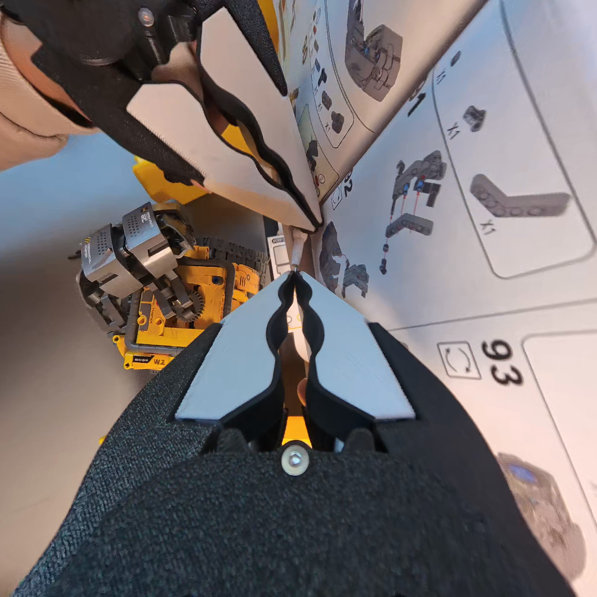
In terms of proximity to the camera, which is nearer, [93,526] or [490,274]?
[93,526]

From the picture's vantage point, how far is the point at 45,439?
1.085 ft

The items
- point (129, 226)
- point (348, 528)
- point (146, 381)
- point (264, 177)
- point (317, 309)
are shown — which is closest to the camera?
point (348, 528)

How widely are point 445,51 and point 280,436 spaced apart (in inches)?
10.31

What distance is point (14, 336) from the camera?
0.354m

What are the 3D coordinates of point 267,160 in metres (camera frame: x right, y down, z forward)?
(-0.017, -0.074, 0.135)

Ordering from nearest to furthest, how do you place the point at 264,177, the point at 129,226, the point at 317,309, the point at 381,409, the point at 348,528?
the point at 348,528 < the point at 381,409 < the point at 317,309 < the point at 264,177 < the point at 129,226

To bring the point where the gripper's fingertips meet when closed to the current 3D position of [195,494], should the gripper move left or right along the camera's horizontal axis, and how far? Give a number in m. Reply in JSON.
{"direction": "left", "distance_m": 0.019}

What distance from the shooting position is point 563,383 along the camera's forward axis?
55 millimetres

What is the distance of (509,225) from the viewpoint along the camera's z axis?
62 mm

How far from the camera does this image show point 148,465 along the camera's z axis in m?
0.054

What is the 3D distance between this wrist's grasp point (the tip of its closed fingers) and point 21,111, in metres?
0.223

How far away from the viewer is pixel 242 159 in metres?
0.122

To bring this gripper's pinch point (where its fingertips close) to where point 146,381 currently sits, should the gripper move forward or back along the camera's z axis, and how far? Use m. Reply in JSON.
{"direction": "forward", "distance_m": 0.179}

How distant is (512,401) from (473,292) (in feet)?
0.097

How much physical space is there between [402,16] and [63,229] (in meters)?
0.481

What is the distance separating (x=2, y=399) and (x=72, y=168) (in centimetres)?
34.5

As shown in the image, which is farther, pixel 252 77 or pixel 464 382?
pixel 252 77

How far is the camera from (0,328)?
0.357 meters

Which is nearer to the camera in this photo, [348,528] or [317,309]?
[348,528]

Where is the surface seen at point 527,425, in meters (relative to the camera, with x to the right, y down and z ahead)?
(0.057, 0.031, 0.062)

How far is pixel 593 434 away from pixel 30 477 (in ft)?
1.748

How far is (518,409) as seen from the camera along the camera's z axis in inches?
2.49

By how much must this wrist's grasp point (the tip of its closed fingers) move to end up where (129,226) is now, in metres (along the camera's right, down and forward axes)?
(-0.119, -0.036, 0.024)

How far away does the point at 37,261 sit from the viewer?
36.7cm

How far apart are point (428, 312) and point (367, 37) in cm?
9.5

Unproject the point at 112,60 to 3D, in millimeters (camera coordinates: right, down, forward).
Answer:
(-76, -96, 102)
